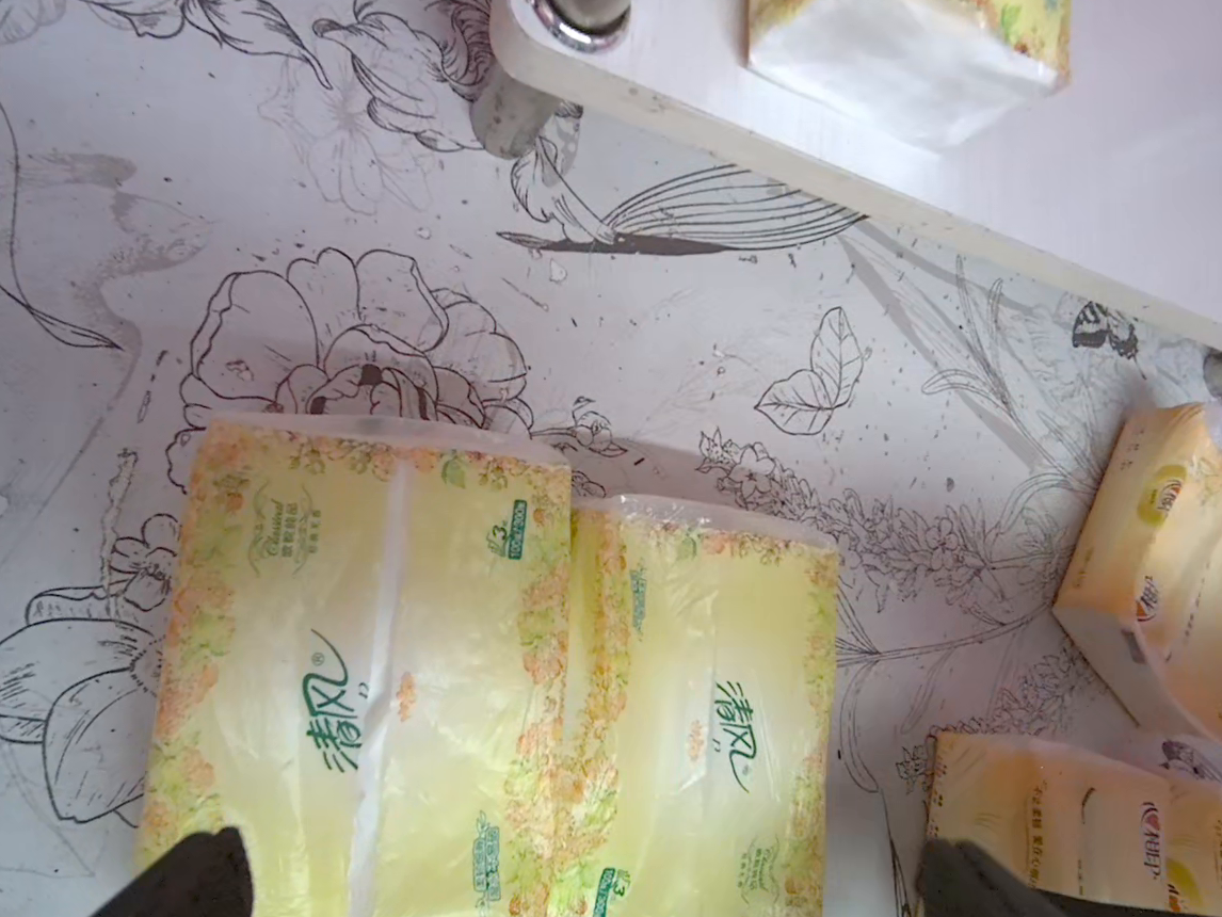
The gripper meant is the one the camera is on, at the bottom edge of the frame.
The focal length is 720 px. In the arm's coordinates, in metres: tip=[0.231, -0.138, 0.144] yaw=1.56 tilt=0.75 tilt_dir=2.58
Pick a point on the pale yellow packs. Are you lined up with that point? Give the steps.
Pale yellow packs: at (360, 689)
Spot straight below the gripper: (421, 745)
Error right in the picture ~ -0.015 m
Error up in the picture ~ 0.014 m
Picture right, in the arm's axes = (cos(yaw), sin(yaw)) = (cos(1.56), sin(1.56)) = (0.011, 1.000)
Picture up, in the arm's axes = (-sin(yaw), cos(yaw)) = (-1.000, 0.011)
Move = error right * picture right + error up * picture up = -0.015 * (0.011, 1.000) + 0.014 * (-1.000, 0.011) = (-0.014, -0.015) m
Target = tip + move = (0.231, -0.138) + (-0.014, -0.015) = (0.217, -0.153) m
Distance to move = sqrt((-0.014)**2 + (-0.015)**2) = 0.021 m
Lined up (within 0.02 m)? 0.021 >= 0.02, so no
